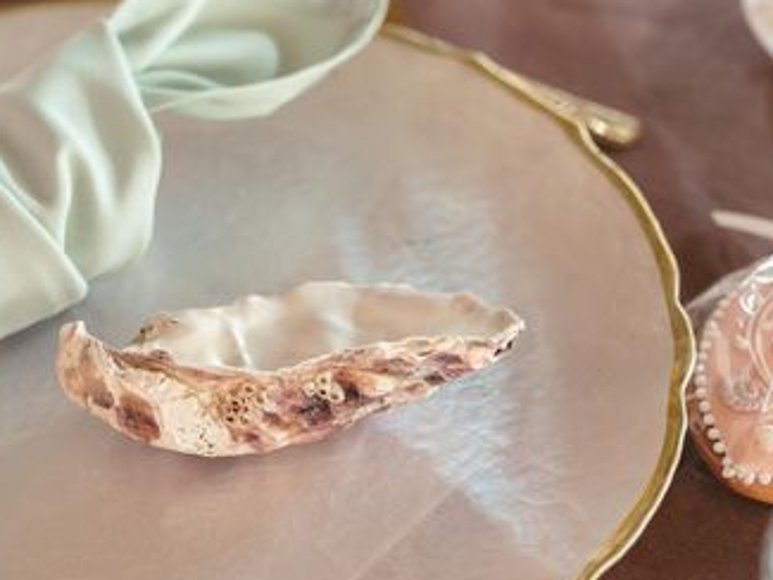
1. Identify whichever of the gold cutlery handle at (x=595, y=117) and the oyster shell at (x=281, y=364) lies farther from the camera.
the gold cutlery handle
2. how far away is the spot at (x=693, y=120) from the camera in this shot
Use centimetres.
58.6 centimeters
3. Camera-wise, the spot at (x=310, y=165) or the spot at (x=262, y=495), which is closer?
the spot at (x=262, y=495)
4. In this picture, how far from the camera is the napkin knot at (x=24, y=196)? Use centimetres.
51.0 centimeters
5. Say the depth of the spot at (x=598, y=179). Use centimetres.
53.6 centimeters
